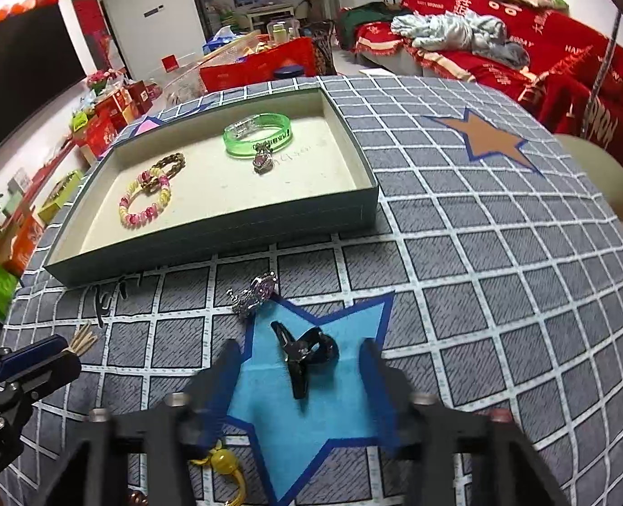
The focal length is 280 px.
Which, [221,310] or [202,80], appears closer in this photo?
[221,310]

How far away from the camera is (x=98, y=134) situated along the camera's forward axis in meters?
1.590

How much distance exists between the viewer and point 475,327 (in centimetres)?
14.0

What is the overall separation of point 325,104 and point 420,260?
0.696 ft

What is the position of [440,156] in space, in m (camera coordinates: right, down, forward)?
(0.129, -0.099, 0.246)

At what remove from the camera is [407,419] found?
6.5cm

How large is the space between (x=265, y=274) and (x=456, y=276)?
124 mm

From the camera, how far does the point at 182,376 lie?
0.454ft

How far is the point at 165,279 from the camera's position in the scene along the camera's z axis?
7.21 inches

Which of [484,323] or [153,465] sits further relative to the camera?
[484,323]

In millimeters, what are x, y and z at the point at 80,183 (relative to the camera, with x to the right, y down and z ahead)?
(-368, -123, 322)

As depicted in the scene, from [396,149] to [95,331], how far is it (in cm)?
31.2

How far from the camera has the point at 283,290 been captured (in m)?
0.169

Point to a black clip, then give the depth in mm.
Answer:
[306, 352], 128 mm

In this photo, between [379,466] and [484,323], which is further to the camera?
[484,323]

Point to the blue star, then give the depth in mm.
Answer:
[319,410], 123 mm

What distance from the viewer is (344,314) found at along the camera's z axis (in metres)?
0.155

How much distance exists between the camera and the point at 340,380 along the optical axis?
0.132 meters

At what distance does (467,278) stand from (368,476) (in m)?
0.132
